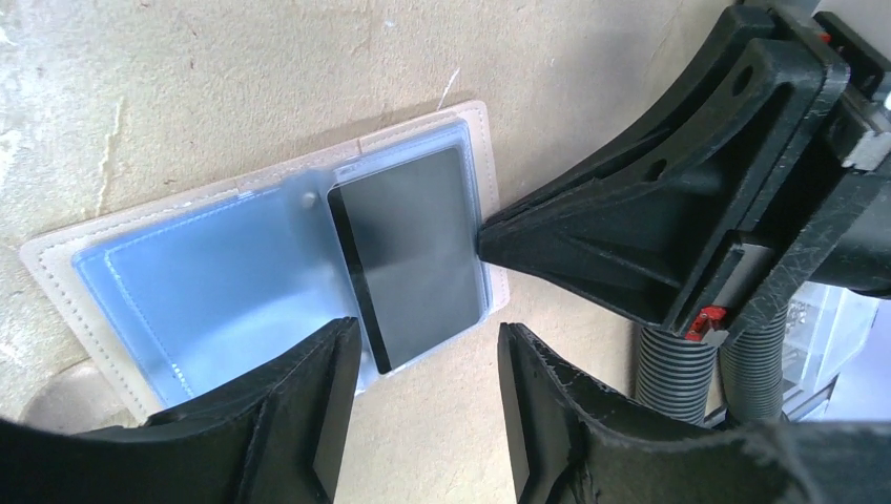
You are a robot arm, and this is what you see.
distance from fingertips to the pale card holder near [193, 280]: 8.2 cm
